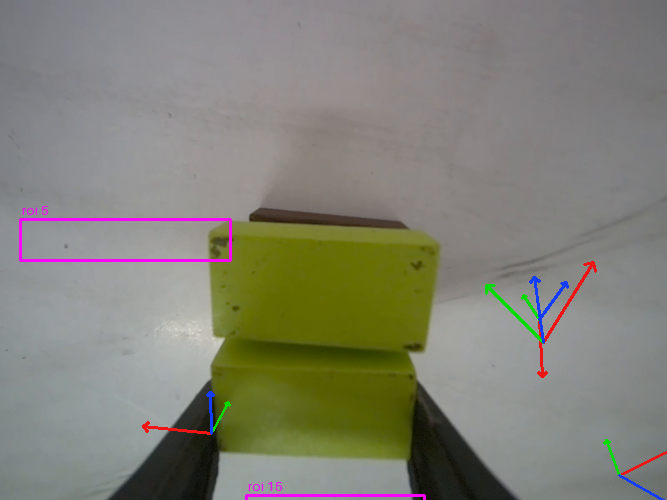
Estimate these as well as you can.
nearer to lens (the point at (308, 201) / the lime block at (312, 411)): the lime block at (312, 411)
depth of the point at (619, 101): 10.5 centimetres
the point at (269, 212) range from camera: 11.3 centimetres
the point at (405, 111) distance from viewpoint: 10.5 centimetres
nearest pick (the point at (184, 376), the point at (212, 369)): the point at (212, 369)
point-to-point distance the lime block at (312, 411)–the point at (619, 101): 14.3 centimetres
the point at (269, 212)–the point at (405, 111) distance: 6.4 centimetres
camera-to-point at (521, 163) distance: 11.0 centimetres
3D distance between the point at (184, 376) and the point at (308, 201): 10.4 centimetres
